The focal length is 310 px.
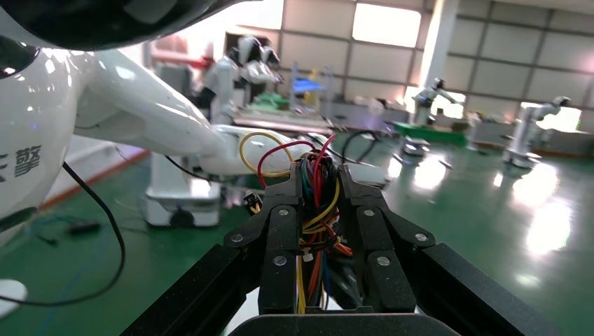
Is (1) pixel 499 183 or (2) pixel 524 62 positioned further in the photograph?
(2) pixel 524 62

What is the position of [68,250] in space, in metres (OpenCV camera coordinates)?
(-1.715, 0.594, 2.246)

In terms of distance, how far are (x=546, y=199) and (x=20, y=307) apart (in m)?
6.04

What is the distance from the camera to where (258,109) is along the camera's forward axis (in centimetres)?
409.2

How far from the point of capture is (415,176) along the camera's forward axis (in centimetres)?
492.0

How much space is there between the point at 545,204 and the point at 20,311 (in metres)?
5.79

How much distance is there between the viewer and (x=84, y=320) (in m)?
1.71

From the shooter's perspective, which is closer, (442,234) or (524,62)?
(442,234)

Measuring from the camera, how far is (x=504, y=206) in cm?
409.0

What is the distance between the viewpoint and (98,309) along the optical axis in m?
1.80

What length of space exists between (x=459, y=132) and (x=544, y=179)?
1.75 metres

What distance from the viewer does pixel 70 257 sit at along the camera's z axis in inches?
85.93

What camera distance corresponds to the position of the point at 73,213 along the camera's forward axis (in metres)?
2.74

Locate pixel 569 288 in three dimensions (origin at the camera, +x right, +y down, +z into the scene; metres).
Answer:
(2.247, 0.975, 2.523)

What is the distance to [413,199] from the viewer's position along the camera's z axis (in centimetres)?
400.6

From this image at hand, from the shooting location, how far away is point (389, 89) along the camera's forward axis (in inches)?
330.38

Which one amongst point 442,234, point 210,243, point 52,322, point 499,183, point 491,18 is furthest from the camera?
point 491,18

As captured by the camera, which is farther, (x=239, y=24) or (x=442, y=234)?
(x=239, y=24)

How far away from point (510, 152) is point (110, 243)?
7764mm

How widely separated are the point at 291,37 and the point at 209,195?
6341 mm

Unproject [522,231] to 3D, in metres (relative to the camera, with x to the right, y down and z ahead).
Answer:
(2.526, 0.686, 3.440)

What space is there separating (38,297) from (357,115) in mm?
7579

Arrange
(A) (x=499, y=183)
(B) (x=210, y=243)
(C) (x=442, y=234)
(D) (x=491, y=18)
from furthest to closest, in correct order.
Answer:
(D) (x=491, y=18), (A) (x=499, y=183), (C) (x=442, y=234), (B) (x=210, y=243)
